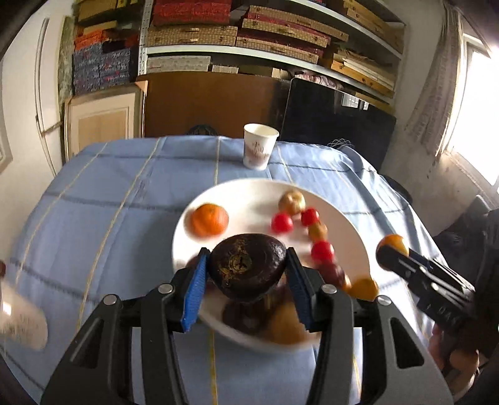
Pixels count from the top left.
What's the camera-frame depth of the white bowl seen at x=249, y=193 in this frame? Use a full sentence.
The white bowl seen at x=249, y=193 lies at roughly 11.9 inches from the camera.

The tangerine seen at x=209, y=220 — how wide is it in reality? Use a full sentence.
The breadth of the tangerine seen at x=209, y=220 is about 2.1 inches.

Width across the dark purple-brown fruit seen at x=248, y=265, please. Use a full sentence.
A gripper closing on the dark purple-brown fruit seen at x=248, y=265 needs an opening of about 1.8 inches.

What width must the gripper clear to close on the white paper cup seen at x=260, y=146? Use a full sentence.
Measured across, the white paper cup seen at x=260, y=146 comes to 2.4 inches.

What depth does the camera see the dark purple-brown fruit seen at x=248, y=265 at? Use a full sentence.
From where the picture was taken, the dark purple-brown fruit seen at x=248, y=265 is about 4.2 inches away.

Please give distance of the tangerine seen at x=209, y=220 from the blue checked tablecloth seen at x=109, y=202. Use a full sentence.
The straight-line distance between the tangerine seen at x=209, y=220 and the blue checked tablecloth seen at x=109, y=202 is 7.7 inches.

